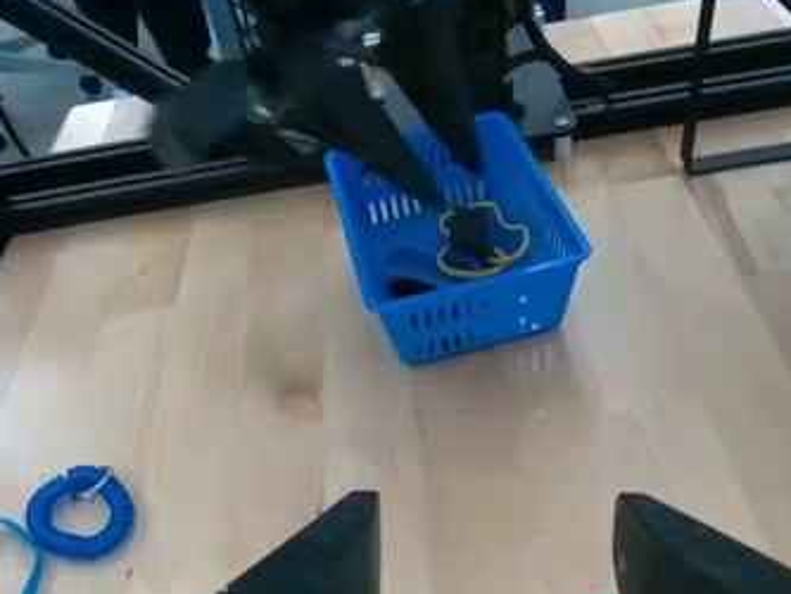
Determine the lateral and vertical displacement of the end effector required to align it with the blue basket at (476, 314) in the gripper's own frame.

right: 1.0 cm, then down: 4.5 cm

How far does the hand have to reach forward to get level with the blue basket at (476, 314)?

28.5 cm

